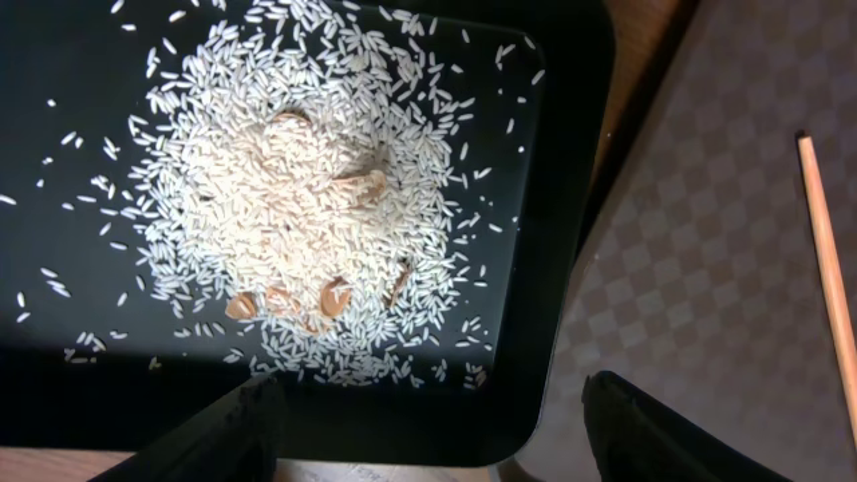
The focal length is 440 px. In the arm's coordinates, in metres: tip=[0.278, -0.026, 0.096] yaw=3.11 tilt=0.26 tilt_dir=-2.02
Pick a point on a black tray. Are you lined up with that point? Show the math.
Black tray: at (109, 406)
Going straight down, the gripper lands at: (405, 269)
Error right in the image ~ -0.125 m
Error up in the image ~ -0.054 m
Image right, in the arm's axes = (cos(yaw), sin(yaw)) = (cos(3.11), sin(3.11)) = (-1.000, 0.032)
Image up, in the arm's axes = (-sin(yaw), cos(yaw)) = (-0.032, -1.000)
Move = error right * image right + error up * image up = -0.125 * (-1.000, 0.032) + (-0.054) * (-0.032, -1.000) = (0.127, 0.050) m
Goal = tip + move = (0.278, -0.026) + (0.127, 0.050) = (0.405, 0.024) m
Distance to move = sqrt(0.127**2 + 0.050**2) = 0.136 m
Lined up (within 0.02 m)? 0.136 >= 0.02, so no
